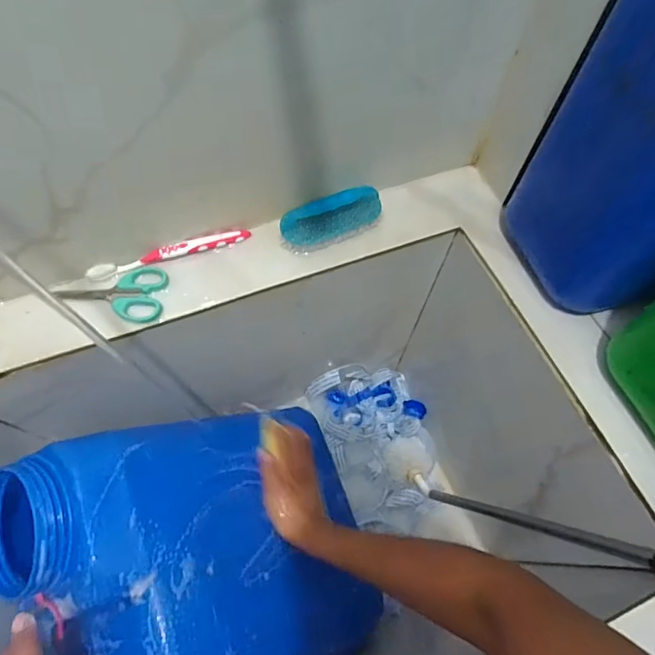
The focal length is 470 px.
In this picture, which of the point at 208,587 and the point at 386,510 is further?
the point at 386,510

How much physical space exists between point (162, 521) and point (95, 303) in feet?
0.781

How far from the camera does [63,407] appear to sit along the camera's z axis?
0.562 m

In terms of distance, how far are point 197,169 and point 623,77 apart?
0.365 metres

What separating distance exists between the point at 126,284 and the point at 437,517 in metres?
0.652

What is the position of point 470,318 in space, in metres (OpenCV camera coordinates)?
(0.261, -0.016, 0.851)

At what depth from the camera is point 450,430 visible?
2.938 feet

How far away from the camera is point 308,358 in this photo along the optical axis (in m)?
0.822

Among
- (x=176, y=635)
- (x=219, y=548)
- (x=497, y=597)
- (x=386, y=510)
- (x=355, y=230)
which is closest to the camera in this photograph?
(x=497, y=597)

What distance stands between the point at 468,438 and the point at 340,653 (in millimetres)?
463

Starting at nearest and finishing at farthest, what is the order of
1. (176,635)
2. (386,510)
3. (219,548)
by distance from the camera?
(176,635) < (219,548) < (386,510)

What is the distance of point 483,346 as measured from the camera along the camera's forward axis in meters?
0.839

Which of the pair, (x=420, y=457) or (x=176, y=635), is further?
(x=420, y=457)

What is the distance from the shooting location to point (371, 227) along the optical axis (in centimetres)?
56.4

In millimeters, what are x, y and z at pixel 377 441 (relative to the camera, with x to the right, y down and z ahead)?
(89, 203, 830)

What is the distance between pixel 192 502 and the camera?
0.467m

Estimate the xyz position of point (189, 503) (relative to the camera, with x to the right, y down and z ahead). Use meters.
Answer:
(-0.137, 0.175, 0.465)

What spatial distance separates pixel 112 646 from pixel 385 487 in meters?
0.485

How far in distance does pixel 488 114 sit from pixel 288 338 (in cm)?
44.9

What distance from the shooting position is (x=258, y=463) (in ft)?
1.801

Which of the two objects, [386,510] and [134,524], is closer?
[134,524]

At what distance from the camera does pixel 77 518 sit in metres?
0.403

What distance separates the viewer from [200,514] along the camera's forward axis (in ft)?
1.528
